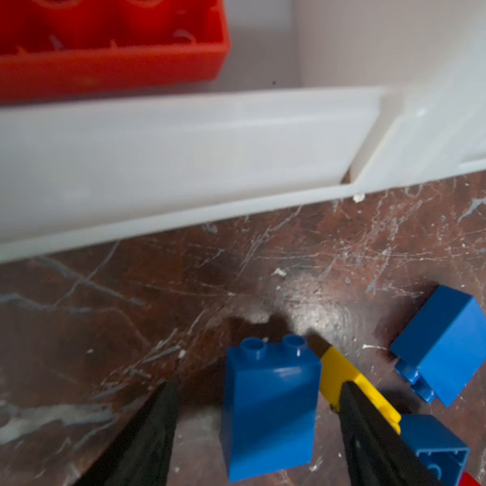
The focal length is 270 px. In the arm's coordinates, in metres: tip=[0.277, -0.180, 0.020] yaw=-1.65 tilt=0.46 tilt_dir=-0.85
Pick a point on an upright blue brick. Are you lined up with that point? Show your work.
Upright blue brick: at (271, 403)
Where the gripper would land: (257, 396)
Offset right in the picture: about 0.004 m
Offset up in the picture: about -0.001 m
Picture right, in the arm's axes = (cos(yaw), sin(yaw)) = (cos(-1.65), sin(-1.65)) = (-0.079, -0.997)
Picture up, in the arm's axes = (-sin(yaw), cos(yaw)) = (0.997, -0.079)
Move = offset right * picture right + offset up * picture up = 0.004 * (-0.079, -0.997) + (-0.001) * (0.997, -0.079) = (-0.001, -0.004) m
New position = tip + move = (0.277, -0.180) + (-0.001, -0.004) = (0.276, -0.184) m
Distance to move = sqrt((-0.001)^2 + (-0.004)^2) = 0.004 m
Lined up (within 0.02 m)? 0.004 < 0.02, so yes
